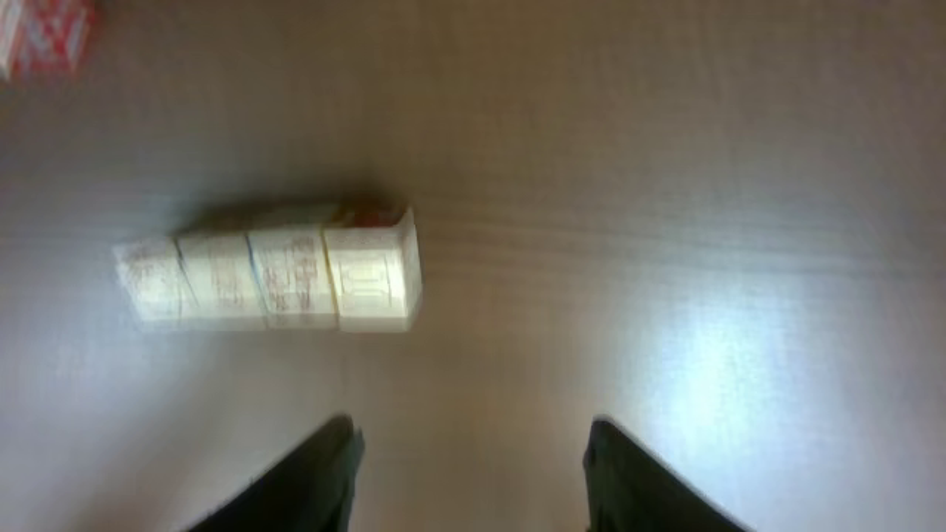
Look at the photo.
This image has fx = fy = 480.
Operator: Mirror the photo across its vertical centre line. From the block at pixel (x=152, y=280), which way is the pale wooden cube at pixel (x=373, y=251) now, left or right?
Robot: left
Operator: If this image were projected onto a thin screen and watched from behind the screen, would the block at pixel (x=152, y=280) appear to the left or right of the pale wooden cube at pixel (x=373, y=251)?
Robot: right
